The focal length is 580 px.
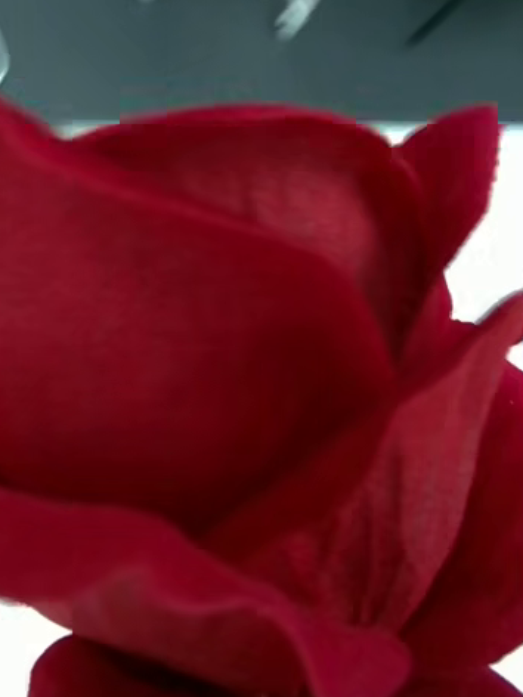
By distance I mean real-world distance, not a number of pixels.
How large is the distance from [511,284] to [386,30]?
5.058ft

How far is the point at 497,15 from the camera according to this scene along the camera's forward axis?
85.48 inches

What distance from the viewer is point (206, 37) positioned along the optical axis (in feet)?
4.752

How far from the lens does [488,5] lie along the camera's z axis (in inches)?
84.97

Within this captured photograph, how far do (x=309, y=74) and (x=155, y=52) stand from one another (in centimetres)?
45.0

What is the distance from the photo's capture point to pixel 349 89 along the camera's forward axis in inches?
65.55

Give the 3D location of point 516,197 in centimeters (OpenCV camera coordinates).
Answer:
(27.2, -16.2, 63.2)

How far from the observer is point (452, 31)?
1998 millimetres

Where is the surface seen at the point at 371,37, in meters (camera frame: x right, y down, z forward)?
(0.331, -0.939, 1.772)

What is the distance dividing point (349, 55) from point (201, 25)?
1.569 feet

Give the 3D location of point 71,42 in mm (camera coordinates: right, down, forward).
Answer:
(-416, -674, 1257)

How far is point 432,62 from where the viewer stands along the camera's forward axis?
1.898m

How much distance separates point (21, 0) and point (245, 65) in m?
0.544

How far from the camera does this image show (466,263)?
0.564m

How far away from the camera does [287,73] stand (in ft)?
5.106

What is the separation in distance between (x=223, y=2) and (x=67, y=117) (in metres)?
0.596

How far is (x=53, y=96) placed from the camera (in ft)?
3.948
